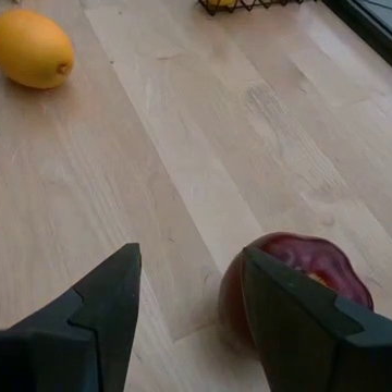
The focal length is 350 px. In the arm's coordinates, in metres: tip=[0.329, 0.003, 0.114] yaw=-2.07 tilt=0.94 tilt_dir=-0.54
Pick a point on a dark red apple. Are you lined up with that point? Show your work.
Dark red apple: pixel (329, 261)
Going straight down, the gripper lands at: (169, 340)
Offset right in the picture ≈ 0.073 m
Offset up in the picture ≈ 0.021 m
Picture right, in the arm's axes = (cos(yaw), sin(yaw)) = (cos(-2.07), sin(-2.07)) = (-0.479, -0.878)
Picture up, in the arm's axes = (-sin(yaw), cos(yaw)) = (0.878, -0.479)
Move = offset right × picture right + offset up × picture up = 0.073 × (-0.479, -0.878) + 0.021 × (0.878, -0.479) = (-0.017, -0.074) m
New position = tip + move = (0.329, 0.003) + (-0.017, -0.074) = (0.312, -0.071) m
Distance to move = √((-0.017)² + (-0.074)²) = 0.076 m
Lined up (within 0.02 m)? 0.076 ≥ 0.02, so no
